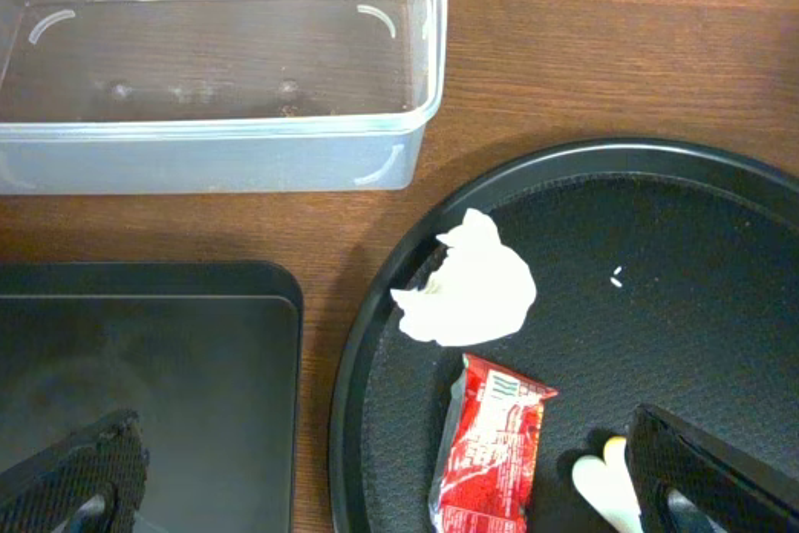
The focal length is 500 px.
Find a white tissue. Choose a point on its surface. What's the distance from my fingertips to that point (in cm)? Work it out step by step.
Where the fingertips would meet: at (385, 435), depth ≈ 9.5 cm
White tissue: at (469, 310), depth ≈ 25.6 cm
Forward = object depth - fingertip depth = 25.6 - 9.5 = 16.1 cm
Right of the fingertips ≈ 4.1 cm
Down from the fingertips ≈ -0.8 cm
Straight-line distance = sqrt(forward^2 + right^2 + down^2) = sqrt(16.1^2 + 4.1^2 + (-0.8)^2) = 16.6 cm
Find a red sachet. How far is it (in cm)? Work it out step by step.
Pixel: (489, 446)
Edges: (443, 441), (534, 461)
Size in the image = sqrt((534 - 443)^2 + (461 - 441)^2) = 93 px
Physical size ≈ 5.0 cm
Distance = focal length * physical size / size in the image = 500 * 5.0 / 93 = 26.9 cm
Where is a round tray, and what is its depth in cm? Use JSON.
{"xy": [730, 339], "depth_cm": 29.2}
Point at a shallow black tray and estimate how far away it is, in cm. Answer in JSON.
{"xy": [43, 346], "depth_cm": 29.5}
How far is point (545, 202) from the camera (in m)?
0.319
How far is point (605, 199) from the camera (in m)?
0.319
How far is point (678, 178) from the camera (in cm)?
31.9
